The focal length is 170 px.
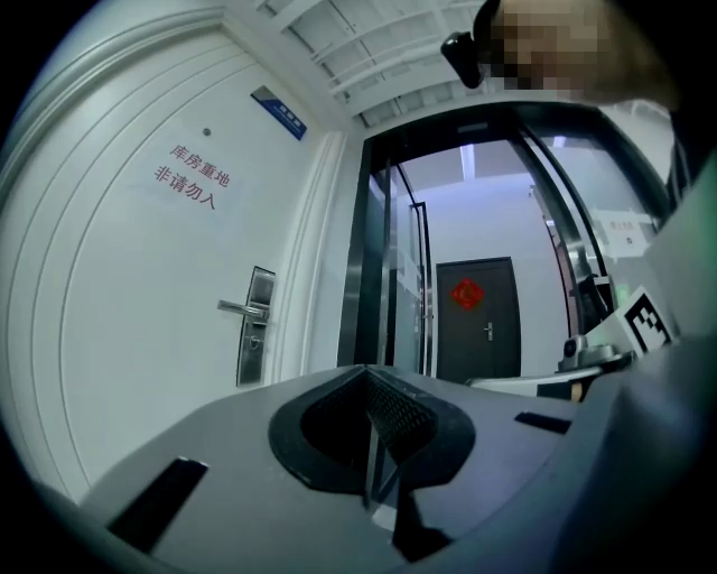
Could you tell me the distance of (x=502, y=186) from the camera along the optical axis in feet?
10.281

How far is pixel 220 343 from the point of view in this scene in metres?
0.326

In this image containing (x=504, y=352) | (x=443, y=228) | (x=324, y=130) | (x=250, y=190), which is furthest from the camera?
(x=443, y=228)

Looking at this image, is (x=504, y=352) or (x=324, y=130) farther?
(x=504, y=352)

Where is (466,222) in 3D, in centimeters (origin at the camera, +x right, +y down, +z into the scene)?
(233.2, -136.7, 325.3)

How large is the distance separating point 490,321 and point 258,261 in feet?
11.047

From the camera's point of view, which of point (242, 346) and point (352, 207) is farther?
point (352, 207)

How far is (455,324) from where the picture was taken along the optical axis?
2.786 meters

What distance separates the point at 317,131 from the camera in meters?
0.669

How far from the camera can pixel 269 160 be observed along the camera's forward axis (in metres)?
0.461

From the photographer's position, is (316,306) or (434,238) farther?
(434,238)

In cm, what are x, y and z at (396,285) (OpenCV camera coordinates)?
(15.7, 0.4, 74.4)

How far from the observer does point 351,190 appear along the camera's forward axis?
86.4 cm

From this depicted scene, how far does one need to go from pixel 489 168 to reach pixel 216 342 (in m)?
5.492

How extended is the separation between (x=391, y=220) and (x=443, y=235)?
3172 mm

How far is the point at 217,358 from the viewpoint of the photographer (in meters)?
0.314

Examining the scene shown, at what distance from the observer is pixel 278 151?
48.8 cm

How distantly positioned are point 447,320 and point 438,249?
1474 millimetres

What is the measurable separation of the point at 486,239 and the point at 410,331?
3261 millimetres

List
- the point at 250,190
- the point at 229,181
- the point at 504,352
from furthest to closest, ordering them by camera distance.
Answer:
the point at 504,352 > the point at 250,190 > the point at 229,181

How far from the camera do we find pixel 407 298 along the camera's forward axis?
973 millimetres

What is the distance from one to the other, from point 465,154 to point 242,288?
498.0cm

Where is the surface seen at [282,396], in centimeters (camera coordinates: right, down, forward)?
(-3.6, 5.2, 6.6)
